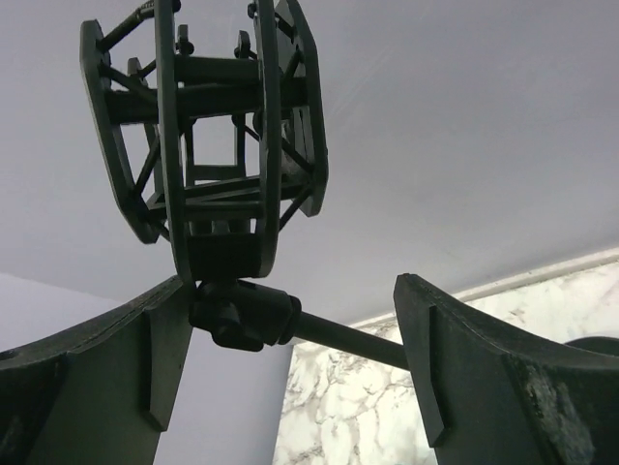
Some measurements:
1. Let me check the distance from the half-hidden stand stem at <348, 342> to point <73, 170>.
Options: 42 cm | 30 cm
30 cm
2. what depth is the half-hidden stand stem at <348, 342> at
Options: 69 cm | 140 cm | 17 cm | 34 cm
17 cm
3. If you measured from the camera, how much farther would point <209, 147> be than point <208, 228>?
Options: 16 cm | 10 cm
16 cm
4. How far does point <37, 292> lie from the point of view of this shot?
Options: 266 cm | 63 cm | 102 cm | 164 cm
63 cm
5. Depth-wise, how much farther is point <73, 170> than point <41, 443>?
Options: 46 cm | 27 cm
27 cm
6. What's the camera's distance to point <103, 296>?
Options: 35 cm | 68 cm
68 cm
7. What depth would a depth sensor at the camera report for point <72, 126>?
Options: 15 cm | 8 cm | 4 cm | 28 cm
28 cm
